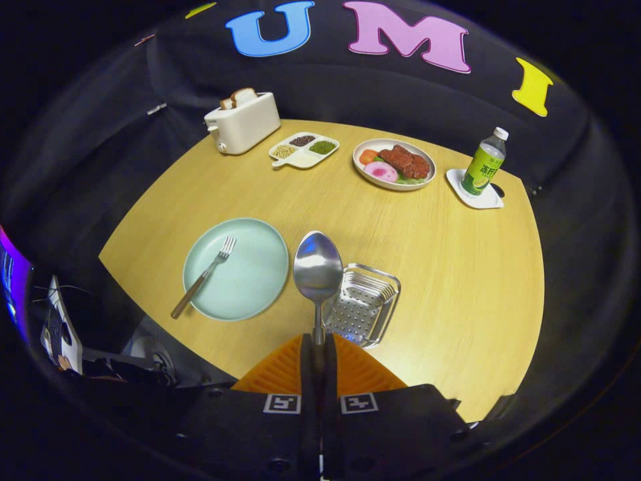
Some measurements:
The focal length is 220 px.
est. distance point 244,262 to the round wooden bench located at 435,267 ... 33.5 centimetres.
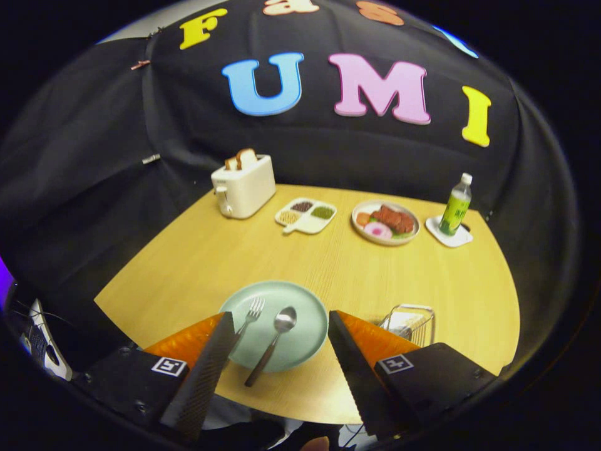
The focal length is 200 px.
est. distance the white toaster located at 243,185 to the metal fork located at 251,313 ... 40.5 centimetres.
